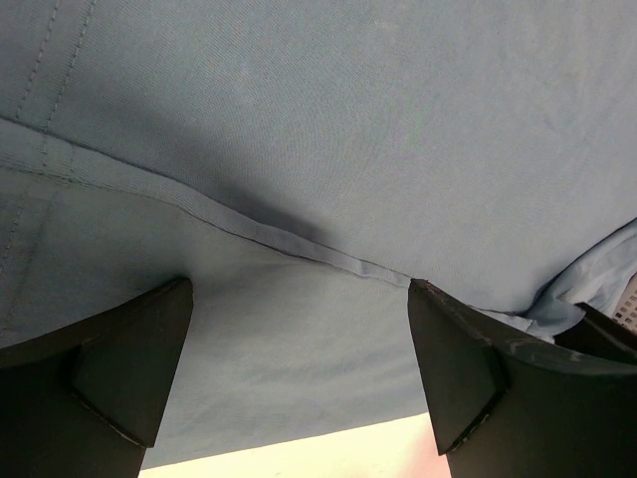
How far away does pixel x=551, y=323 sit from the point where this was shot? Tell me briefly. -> Roughly 39.4 centimeters from the viewpoint.
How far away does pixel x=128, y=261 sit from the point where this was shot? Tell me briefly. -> Roughly 13.2 centimeters from the viewpoint.
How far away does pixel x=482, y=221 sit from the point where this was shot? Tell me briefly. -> Roughly 25.2 centimeters from the viewpoint.
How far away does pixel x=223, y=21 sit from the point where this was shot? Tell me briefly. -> Roughly 11.3 centimeters from the viewpoint.
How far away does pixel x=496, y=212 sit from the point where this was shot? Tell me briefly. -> Roughly 25.6 centimeters from the viewpoint.
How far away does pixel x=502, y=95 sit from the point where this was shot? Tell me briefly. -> Roughly 19.9 centimeters from the viewpoint.
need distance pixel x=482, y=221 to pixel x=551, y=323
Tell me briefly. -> Looks like 21.7 centimeters.
